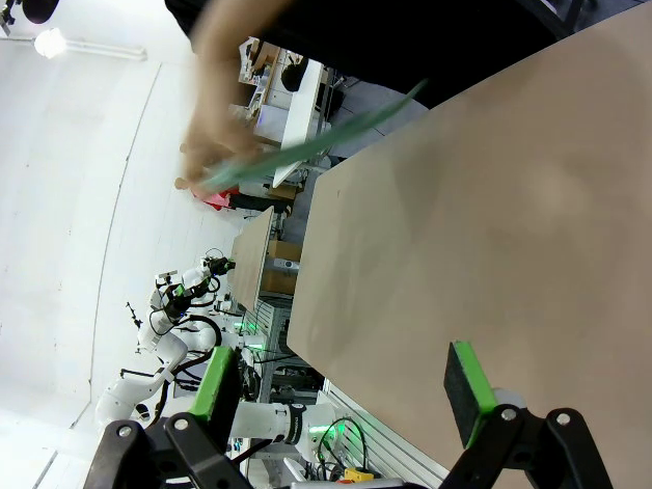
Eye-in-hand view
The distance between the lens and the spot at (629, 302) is 27.6 cm.
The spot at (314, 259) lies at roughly 115.1 cm from the camera.
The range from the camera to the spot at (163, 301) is 112.6 cm.
